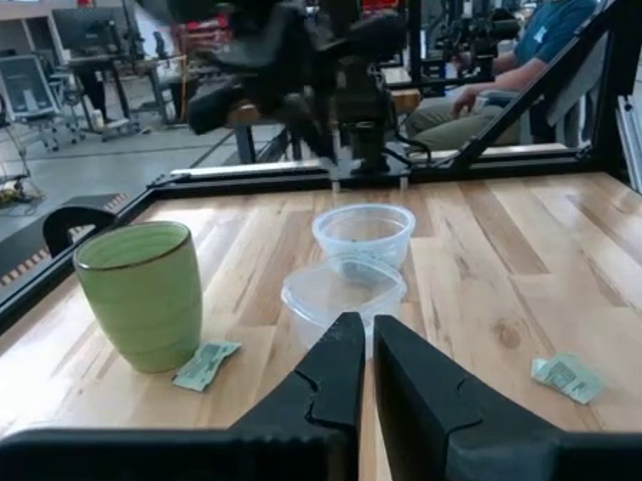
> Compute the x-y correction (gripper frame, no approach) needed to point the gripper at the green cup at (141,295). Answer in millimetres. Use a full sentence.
To center the green cup at (141,295) on the tool axis, the gripper moves 152 millimetres to the left and 88 millimetres down.
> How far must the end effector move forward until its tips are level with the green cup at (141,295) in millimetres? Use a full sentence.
In the gripper's forward direction, the gap from the tips to the green cup at (141,295) measures 218 millimetres.
